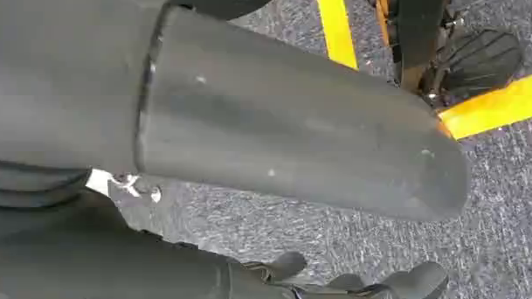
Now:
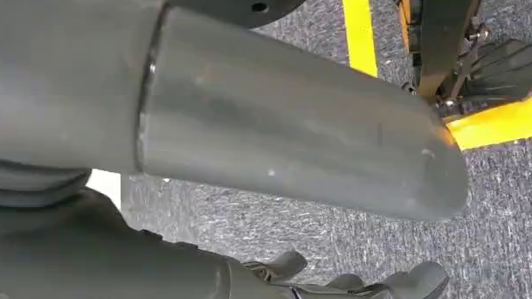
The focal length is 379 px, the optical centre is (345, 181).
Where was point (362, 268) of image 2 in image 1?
[361, 268]
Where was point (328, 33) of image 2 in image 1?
[307, 40]
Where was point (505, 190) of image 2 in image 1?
[494, 176]
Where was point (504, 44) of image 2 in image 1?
[480, 35]
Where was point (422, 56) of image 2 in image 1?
[401, 50]
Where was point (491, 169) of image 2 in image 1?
[478, 157]
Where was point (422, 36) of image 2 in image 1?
[400, 28]
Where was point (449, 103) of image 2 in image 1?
[431, 96]
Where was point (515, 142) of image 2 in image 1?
[499, 129]
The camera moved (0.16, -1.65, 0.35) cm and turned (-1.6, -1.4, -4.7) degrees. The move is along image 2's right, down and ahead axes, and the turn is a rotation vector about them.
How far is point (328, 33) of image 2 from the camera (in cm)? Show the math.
Same point in image 1: (307, 40)
Lens distortion: small
Without the rotation = (307, 40) rotated by (1.6, 1.4, 4.7) degrees = (328, 26)
Shift in y = 26 - 33 = -7 px, too small to triangulate
Depth ≈ 76.0 cm
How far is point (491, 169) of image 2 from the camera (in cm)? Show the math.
Same point in image 1: (478, 157)
Lens distortion: small
Without the rotation = (478, 157) rotated by (1.6, 1.4, 4.7) degrees = (491, 158)
Shift in y = 158 - 169 = -11 px
Pixels from centre = 158 - 181 = -23 px
Depth = (focal length · move down - pixels from centre · move ahead) / shift = (379 · (-1.65) - (-23) · 0.35) / (-11) = (-625.35 - (-8.05)) / (-11) = -617.3 / (-11) = 56.1 cm
